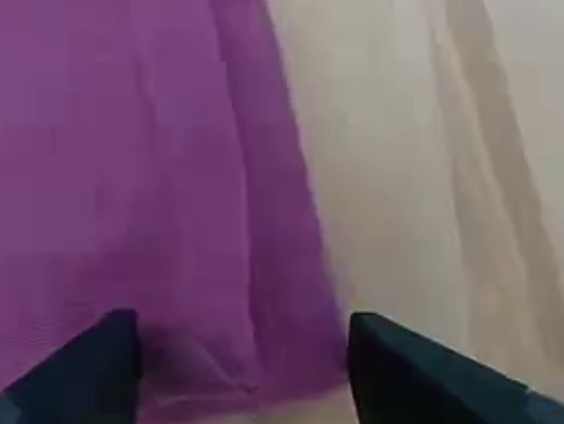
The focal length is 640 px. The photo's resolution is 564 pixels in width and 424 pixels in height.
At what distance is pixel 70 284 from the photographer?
10.7 cm

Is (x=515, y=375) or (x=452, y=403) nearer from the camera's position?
(x=452, y=403)

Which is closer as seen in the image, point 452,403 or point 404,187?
point 452,403

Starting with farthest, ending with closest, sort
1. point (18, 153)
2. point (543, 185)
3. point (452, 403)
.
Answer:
point (543, 185) → point (18, 153) → point (452, 403)

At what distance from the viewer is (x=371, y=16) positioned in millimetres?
122

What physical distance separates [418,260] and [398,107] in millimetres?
28

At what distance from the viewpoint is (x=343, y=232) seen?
0.385ft

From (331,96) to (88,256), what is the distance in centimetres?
5.2

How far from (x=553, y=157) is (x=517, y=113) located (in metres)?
0.011

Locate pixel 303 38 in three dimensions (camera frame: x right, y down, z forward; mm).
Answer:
(3, -31, 118)

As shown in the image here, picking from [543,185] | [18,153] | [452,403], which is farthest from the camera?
[543,185]

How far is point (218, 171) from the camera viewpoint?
4.43 inches

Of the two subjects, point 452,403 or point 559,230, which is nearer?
point 452,403

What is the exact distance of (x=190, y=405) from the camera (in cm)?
10.9

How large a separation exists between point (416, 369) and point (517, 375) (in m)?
0.048

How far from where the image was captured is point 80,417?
0.065 meters

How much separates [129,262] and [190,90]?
3.2 centimetres

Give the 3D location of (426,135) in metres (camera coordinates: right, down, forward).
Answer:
(0.026, -0.014, 0.123)

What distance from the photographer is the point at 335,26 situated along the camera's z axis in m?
0.120

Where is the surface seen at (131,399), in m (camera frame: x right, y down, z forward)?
(-0.023, 0.028, 0.093)

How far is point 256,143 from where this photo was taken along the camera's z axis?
114 millimetres

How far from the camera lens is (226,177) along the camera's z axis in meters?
0.113
